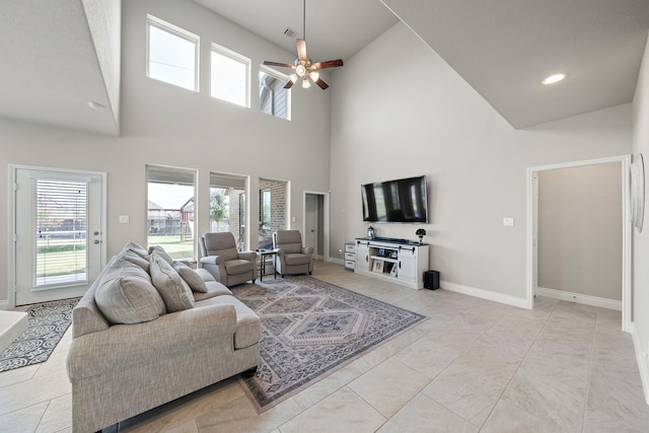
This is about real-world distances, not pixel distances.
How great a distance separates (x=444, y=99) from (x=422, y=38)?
3.19 meters

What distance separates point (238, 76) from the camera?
5762mm

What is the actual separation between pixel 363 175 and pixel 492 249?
321cm

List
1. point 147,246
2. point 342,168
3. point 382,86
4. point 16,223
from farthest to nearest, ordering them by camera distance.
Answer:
point 342,168, point 382,86, point 147,246, point 16,223

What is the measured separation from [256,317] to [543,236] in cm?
474

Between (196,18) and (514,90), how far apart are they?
5895 millimetres

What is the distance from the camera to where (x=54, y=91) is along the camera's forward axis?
2.65 m

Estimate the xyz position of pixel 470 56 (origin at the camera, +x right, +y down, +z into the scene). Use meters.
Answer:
(1.21, -1.33, 2.04)

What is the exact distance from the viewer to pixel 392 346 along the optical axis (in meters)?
2.49

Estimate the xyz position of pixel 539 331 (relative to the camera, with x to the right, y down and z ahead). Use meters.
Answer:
(2.48, 1.32, 2.83)

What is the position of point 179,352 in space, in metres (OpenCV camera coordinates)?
(-0.96, 0.90, 1.63)

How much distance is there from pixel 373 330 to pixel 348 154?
4.83 meters

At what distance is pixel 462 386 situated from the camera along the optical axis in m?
1.90

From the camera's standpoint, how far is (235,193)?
5.80 meters

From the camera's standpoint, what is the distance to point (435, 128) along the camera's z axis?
4664mm

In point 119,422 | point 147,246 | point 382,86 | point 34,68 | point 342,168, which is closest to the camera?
point 119,422

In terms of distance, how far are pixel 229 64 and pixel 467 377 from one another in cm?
690

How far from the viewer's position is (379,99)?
5.81 metres

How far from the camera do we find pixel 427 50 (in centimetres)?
481

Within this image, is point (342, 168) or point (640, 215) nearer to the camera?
point (640, 215)

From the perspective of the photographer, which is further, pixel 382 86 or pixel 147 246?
pixel 382 86

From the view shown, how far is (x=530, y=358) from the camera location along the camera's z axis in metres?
2.28

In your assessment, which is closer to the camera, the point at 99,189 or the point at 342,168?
the point at 99,189
